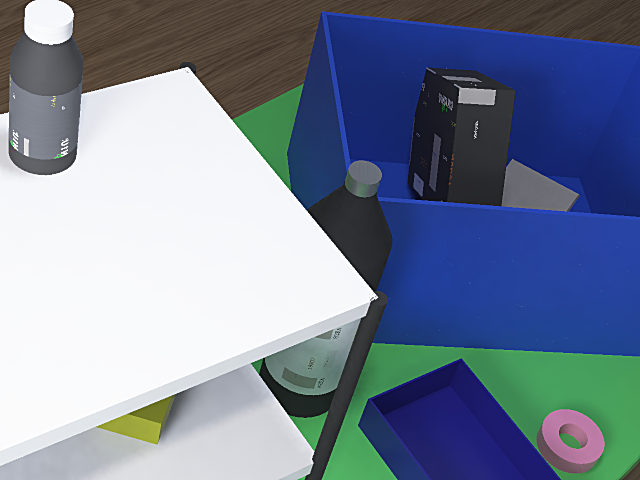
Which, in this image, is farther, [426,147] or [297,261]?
[426,147]

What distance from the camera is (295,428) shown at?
38.08 inches

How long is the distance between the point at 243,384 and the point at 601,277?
47.5cm

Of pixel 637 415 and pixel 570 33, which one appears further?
pixel 570 33

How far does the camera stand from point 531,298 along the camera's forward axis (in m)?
1.297

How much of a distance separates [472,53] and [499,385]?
0.394 m

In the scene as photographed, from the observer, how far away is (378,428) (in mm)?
1214

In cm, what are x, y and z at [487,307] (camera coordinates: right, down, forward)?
(18.2, 7.3, 130.1)

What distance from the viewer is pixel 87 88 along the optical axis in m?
2.434

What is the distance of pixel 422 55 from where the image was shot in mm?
1414

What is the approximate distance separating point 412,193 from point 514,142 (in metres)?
0.150

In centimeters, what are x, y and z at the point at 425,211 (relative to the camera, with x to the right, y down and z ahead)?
(10.4, -2.8, 118.1)

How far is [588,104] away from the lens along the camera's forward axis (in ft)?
4.910

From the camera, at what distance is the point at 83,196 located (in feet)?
2.692

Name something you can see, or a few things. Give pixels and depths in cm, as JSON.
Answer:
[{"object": "box", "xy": [461, 137], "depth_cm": 128.3}]

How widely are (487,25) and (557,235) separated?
1.735 metres

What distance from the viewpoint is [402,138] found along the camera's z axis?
1509 millimetres
